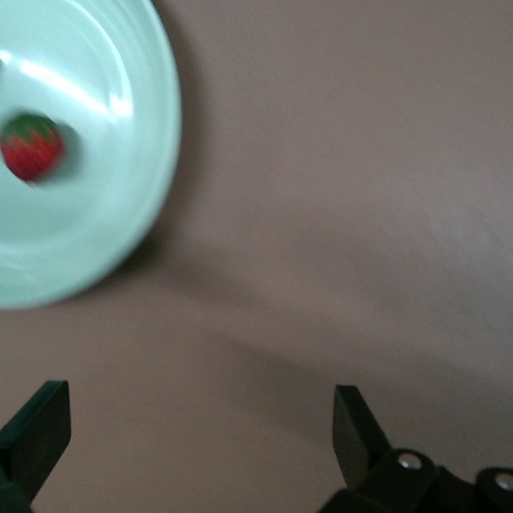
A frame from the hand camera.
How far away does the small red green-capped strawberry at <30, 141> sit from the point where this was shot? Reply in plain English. Around 0.216 metres.
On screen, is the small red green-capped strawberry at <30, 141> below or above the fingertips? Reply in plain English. The small red green-capped strawberry at <30, 141> appears above the fingertips in the image.
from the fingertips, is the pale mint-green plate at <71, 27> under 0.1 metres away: no
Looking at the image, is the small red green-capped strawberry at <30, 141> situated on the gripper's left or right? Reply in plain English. Looks like left.
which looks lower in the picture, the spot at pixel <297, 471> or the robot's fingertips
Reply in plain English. The spot at pixel <297, 471> is lower in the picture.
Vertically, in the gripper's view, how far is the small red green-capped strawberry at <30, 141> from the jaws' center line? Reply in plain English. Estimate: 0.105 metres up.
